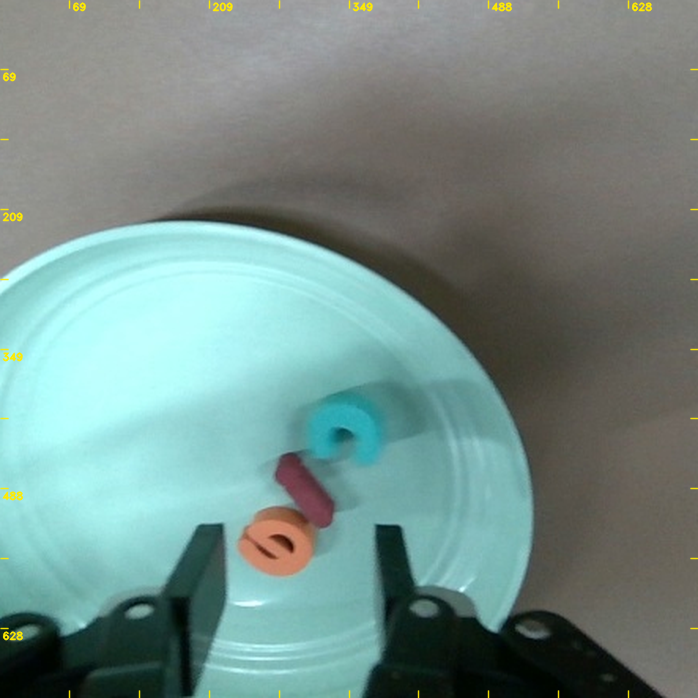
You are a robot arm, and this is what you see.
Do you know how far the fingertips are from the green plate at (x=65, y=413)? Roughly 9.8 centimetres.
